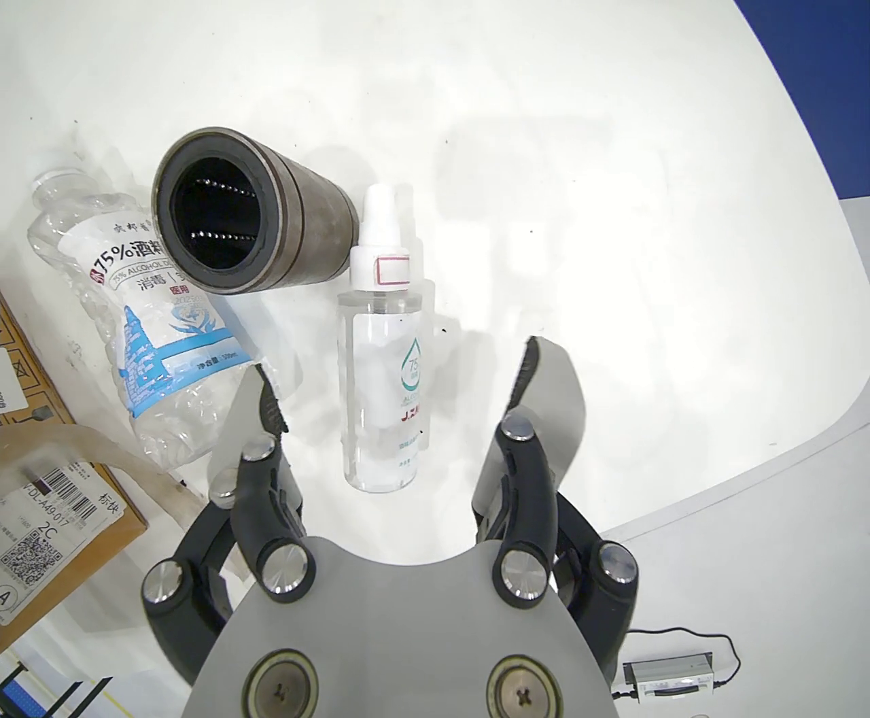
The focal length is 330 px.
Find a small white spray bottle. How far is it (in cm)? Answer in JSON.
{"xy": [378, 315], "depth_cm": 11.9}
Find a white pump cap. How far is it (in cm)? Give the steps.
Location: (378, 260)
Endpoints: (379, 184), (379, 291)
Size in the image = 291 − 184 = 107 px
True size ≈ 4.3 cm
Depth = focal length × true size ÷ size in the image = 330 × 4.3 ÷ 107 = 13.3 cm
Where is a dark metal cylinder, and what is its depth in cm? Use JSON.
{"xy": [242, 217], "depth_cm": 13.7}
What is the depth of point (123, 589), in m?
0.30
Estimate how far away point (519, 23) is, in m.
0.12
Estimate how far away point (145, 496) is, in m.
0.26
